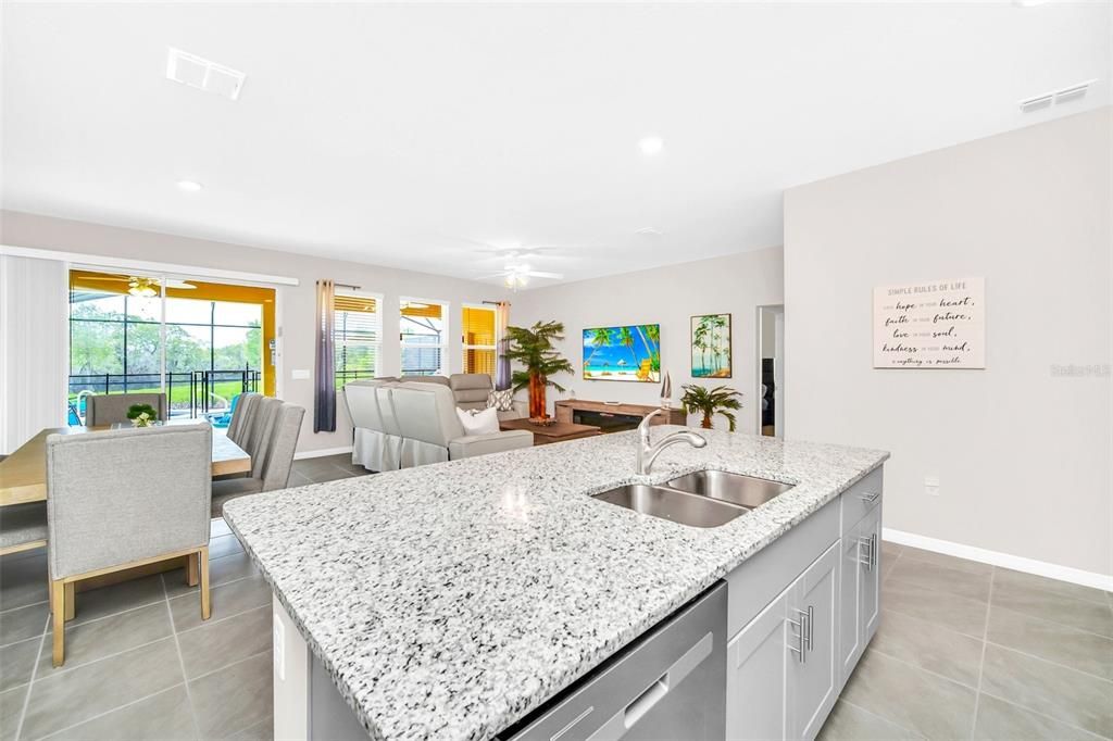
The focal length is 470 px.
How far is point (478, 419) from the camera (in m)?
4.207
